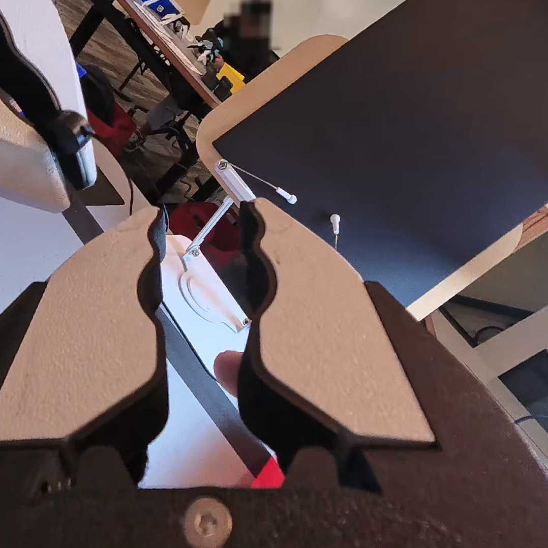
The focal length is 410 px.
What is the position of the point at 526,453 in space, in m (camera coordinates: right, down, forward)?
(0.036, 0.026, 0.070)

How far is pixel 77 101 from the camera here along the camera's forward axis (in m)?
0.111

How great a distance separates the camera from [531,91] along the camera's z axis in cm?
50.1

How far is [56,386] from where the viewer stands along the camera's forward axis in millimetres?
67

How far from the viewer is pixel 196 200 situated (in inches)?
83.22

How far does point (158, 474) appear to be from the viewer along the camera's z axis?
0.345 meters

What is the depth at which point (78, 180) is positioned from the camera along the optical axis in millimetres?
120

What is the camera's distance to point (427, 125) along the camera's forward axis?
1.615 ft

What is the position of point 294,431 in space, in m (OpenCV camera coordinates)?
(0.002, 0.026, 0.072)

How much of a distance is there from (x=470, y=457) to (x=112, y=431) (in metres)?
0.054

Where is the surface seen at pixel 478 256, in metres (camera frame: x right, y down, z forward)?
(0.207, -0.023, 0.476)

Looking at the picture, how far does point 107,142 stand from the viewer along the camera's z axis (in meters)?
1.864

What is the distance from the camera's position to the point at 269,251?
0.105 m
